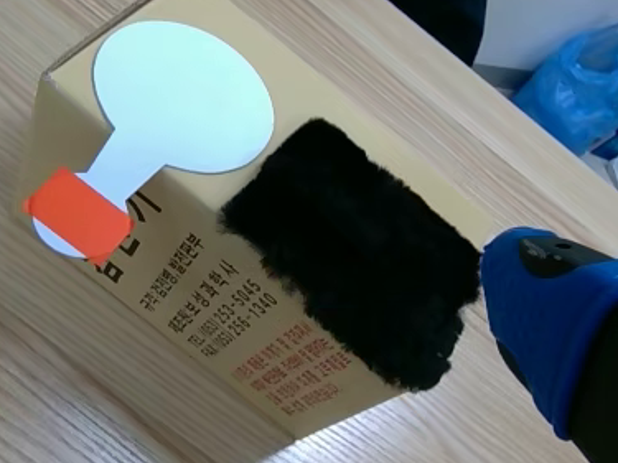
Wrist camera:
Q1. Of the two, pixel [597, 56] and pixel [406, 198], which is closest to the camera?
A1. Pixel [406, 198].

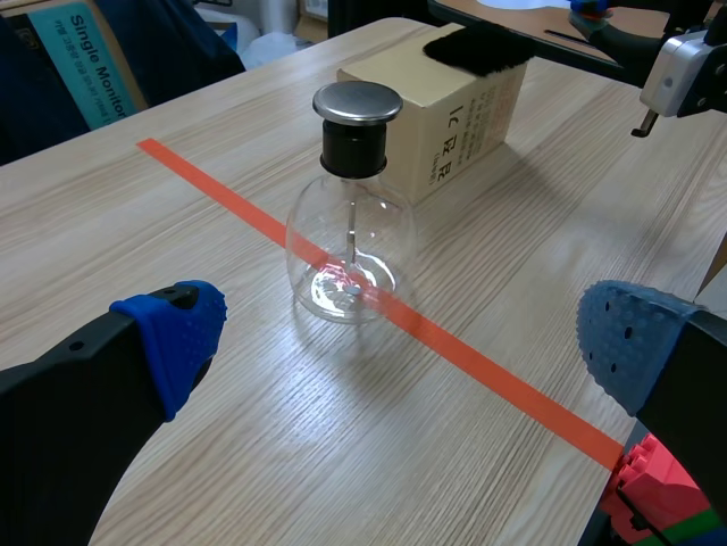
Q2. Of the two, pixel [529, 89] and pixel [319, 226], which is closest to the camera?
A2. Pixel [319, 226].

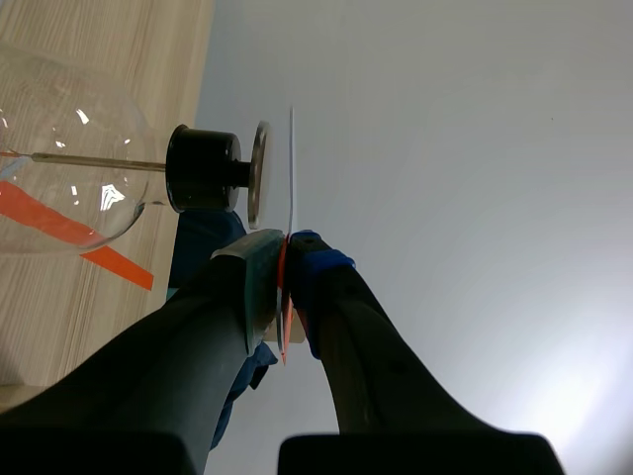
Q3. Of the two, pixel [27, 389] and pixel [386, 227], which is closest to the camera?
A3. Pixel [27, 389].

